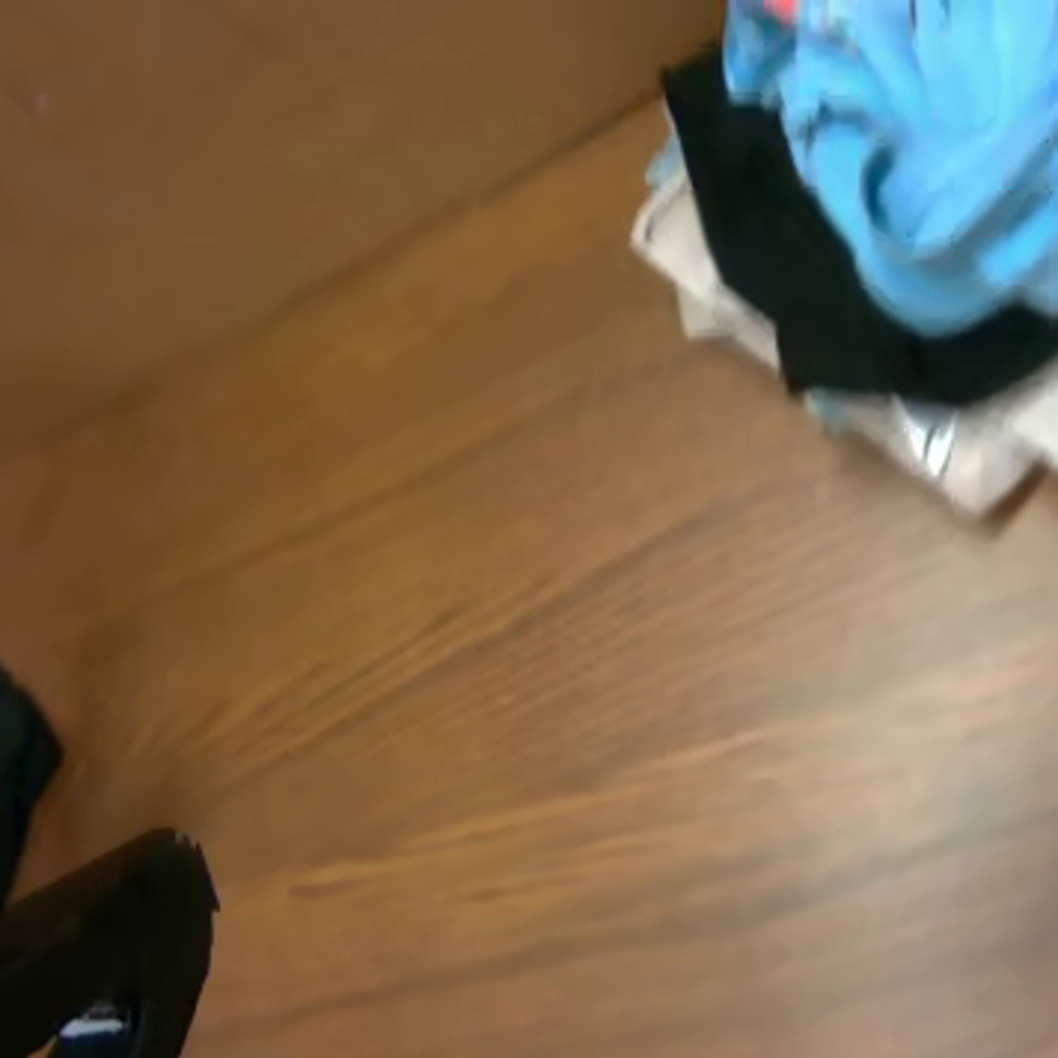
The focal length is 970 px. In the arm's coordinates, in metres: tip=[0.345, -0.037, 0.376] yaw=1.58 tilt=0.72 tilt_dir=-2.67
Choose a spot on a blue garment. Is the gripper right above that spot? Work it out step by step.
Blue garment: at (1014, 129)
Spot straight below the gripper: (965, 761)
Offset right in the picture ≈ 0.040 m
Offset up in the picture ≈ 0.202 m
Picture right, in the arm's axes = (cos(yaw), sin(yaw)) = (cos(1.58), sin(1.58)) = (-0.009, 1.000)
Picture up, in the arm's axes = (-sin(yaw), cos(yaw)) = (-1.000, -0.009)
Move = offset right * picture right + offset up * picture up = 0.040 * (-0.009, 1.000) + 0.202 * (-1.000, -0.009) = (-0.202, 0.038) m
New position = tip + move = (0.345, -0.037) + (-0.202, 0.038) = (0.143, 0.001) m
Length of the move = sqrt((-0.202)^2 + 0.038^2) = 0.206 m
Lined up (within 0.02 m)? 0.206 >= 0.02, so no
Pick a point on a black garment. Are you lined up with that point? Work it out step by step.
Black garment: at (783, 263)
Spot straight below the gripper: (965, 761)
Offset right in the picture ≈ -0.053 m
Offset up in the picture ≈ 0.204 m
Picture right, in the arm's axes = (cos(yaw), sin(yaw)) = (cos(1.58), sin(1.58)) = (-0.009, 1.000)
Picture up, in the arm's axes = (-sin(yaw), cos(yaw)) = (-1.000, -0.009)
Move = offset right * picture right + offset up * picture up = -0.053 * (-0.009, 1.000) + 0.204 * (-1.000, -0.009) = (-0.204, -0.055) m
New position = tip + move = (0.345, -0.037) + (-0.204, -0.055) = (0.141, -0.092) m
Length of the move = sqrt((-0.204)^2 + (-0.055)^2) = 0.211 m
Lined up (within 0.02 m)? 0.211 >= 0.02, so no
